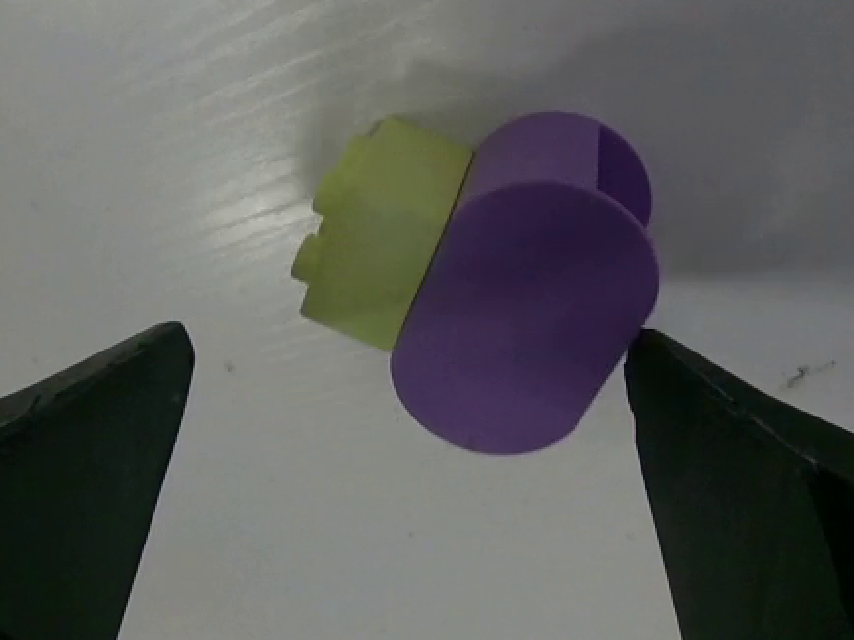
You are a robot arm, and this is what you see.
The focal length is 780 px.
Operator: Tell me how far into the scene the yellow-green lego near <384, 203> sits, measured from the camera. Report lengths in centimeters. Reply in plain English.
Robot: Maybe 13.9 centimeters.
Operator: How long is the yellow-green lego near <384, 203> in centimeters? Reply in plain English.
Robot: Around 4.4 centimeters long.
